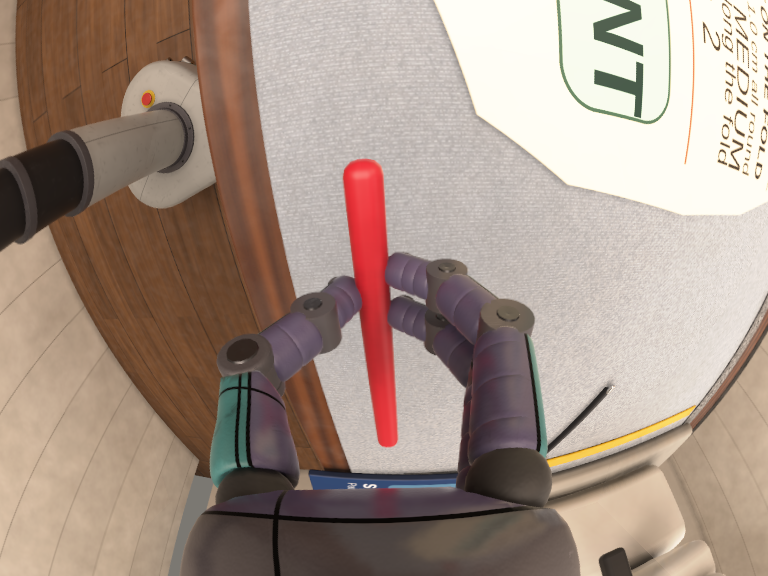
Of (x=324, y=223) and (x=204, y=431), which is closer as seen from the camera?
(x=324, y=223)

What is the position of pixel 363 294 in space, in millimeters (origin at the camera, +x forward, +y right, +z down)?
(89, -6, 2)

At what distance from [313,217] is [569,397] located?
40.3 cm

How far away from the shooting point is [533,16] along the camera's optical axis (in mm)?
144

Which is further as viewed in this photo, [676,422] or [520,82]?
[676,422]

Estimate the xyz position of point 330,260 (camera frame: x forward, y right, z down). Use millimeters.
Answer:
(251, -43, -22)

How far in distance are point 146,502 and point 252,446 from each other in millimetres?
2421

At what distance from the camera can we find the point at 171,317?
1229mm

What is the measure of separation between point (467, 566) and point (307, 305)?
68mm

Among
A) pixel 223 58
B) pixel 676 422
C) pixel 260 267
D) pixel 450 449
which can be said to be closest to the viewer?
pixel 223 58

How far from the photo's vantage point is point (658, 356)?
1.140 ft

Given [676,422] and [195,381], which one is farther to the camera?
[195,381]

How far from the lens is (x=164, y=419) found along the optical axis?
1727mm

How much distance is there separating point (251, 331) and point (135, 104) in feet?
3.25

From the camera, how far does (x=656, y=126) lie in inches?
7.01

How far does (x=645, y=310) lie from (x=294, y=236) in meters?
0.40

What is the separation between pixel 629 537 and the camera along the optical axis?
1.240 ft

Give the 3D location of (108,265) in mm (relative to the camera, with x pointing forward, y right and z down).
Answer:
(1064, -1264, -103)

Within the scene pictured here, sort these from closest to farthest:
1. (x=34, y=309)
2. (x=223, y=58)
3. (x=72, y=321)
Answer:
(x=223, y=58) < (x=34, y=309) < (x=72, y=321)

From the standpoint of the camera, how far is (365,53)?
0.17 m

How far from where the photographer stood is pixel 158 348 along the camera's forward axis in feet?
4.39

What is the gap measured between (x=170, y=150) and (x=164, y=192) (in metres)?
0.17

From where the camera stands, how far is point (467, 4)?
0.471ft
